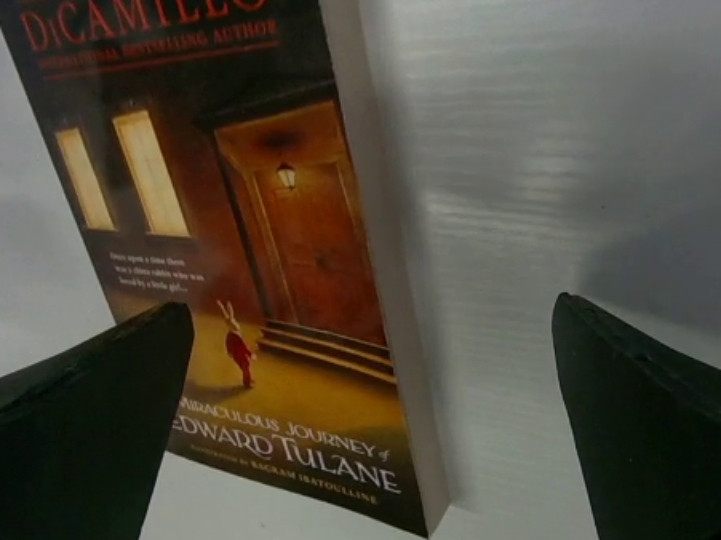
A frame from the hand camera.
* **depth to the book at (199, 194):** 0.187m
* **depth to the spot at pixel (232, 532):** 0.311m
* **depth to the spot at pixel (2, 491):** 0.083m
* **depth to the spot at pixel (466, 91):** 0.143m
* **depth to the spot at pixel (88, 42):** 0.182m
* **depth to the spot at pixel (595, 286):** 0.150m
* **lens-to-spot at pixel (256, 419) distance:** 0.226m
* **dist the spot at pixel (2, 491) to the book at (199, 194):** 0.115m
